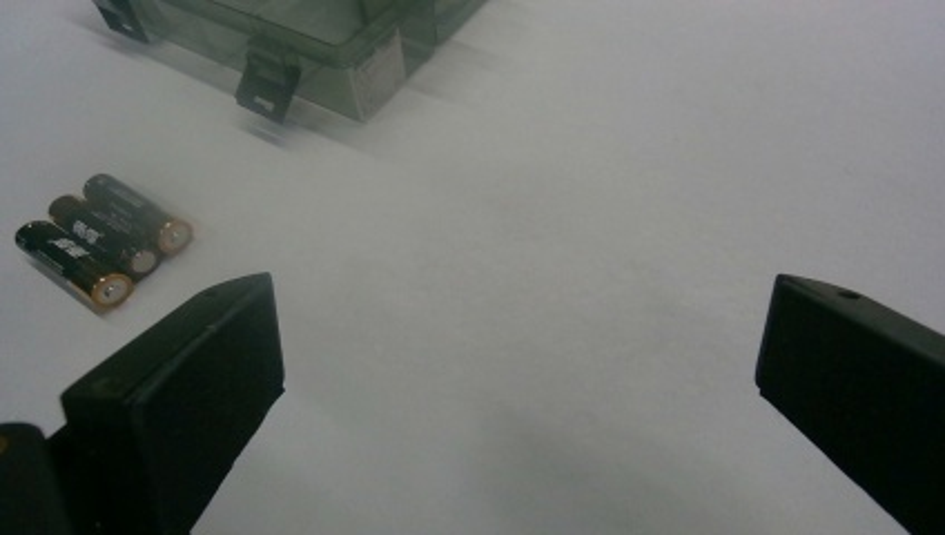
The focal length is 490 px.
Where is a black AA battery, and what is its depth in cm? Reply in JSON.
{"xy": [43, 239], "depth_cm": 18.1}
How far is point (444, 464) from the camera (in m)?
0.148
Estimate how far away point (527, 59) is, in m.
0.248
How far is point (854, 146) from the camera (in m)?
0.210
